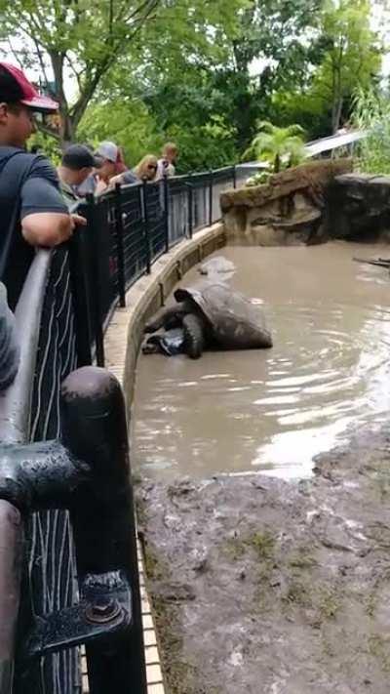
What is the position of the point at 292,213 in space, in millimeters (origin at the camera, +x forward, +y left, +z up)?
(13648, -1817, 2502)

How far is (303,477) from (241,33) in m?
17.3

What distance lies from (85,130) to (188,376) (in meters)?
19.5

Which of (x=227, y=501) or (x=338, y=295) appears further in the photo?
(x=338, y=295)

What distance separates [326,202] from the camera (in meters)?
14.0

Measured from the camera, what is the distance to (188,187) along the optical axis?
10.8m

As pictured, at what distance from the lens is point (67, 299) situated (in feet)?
8.94

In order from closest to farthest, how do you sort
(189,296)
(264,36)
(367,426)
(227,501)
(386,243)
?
1. (227,501)
2. (367,426)
3. (189,296)
4. (386,243)
5. (264,36)

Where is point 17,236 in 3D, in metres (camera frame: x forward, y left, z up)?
(2.16, 0.53, 0.33)

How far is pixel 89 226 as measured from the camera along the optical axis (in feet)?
13.2

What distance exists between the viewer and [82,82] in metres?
15.2

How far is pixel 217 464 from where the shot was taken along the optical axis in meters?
4.06

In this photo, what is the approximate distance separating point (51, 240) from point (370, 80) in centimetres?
2721

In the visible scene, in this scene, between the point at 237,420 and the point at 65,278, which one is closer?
the point at 65,278

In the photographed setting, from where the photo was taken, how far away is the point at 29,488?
1.88 feet

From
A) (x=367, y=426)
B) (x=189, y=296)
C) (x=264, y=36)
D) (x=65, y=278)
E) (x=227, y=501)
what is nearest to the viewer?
(x=65, y=278)

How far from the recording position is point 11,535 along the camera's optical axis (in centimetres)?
53

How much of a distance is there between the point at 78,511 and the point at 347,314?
724 centimetres

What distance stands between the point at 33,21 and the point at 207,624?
1232 cm

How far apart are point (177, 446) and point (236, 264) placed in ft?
23.8

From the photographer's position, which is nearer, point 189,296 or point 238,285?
point 189,296

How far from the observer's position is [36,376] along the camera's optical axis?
1.19m

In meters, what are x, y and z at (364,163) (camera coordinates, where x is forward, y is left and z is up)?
(15.07, -3.50, 3.79)
